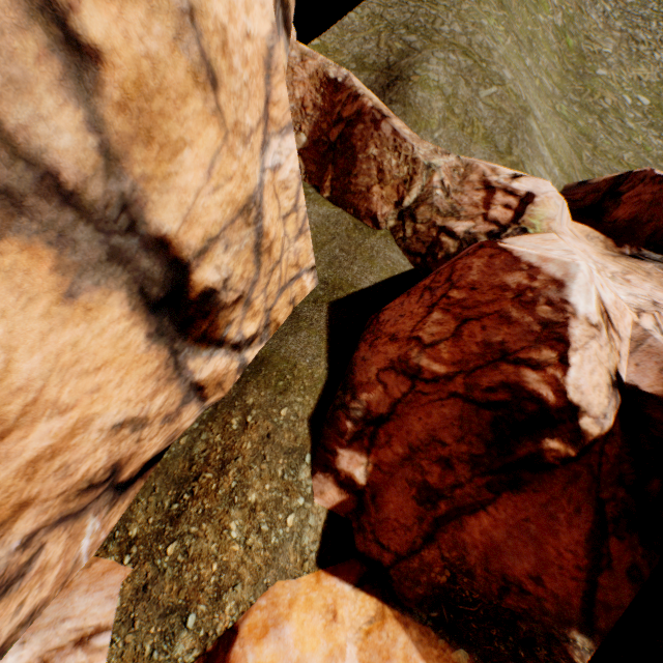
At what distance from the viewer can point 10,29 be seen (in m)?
2.16

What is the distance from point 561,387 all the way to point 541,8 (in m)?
31.5

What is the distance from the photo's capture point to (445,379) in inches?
260

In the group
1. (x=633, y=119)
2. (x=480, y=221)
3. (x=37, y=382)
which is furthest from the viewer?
(x=633, y=119)

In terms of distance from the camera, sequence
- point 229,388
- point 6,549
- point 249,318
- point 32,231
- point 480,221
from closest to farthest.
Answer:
1. point 32,231
2. point 6,549
3. point 249,318
4. point 229,388
5. point 480,221

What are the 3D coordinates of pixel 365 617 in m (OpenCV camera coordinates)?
(0.58, 4.94, 5.71)

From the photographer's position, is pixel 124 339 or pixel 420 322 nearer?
pixel 124 339

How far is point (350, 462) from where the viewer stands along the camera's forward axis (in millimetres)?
6816

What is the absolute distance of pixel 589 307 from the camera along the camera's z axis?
20.3 ft

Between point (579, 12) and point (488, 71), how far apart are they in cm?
2126

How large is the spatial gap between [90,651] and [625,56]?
42.5 meters

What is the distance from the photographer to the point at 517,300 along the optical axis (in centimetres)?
666

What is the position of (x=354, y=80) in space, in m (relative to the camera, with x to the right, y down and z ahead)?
(0.90, -9.65, 12.73)

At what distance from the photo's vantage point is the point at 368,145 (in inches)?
449

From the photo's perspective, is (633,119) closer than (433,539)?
No

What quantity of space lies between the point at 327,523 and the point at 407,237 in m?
8.56

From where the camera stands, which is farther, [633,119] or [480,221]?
[633,119]

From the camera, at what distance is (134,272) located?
13.0 ft

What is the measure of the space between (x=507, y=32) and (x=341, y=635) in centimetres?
2757

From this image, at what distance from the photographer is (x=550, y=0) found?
24.2 m

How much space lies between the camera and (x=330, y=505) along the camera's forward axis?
6.79m

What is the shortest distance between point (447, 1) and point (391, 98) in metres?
9.76

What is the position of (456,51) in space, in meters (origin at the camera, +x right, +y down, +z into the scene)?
(5.78, -12.97, 15.34)
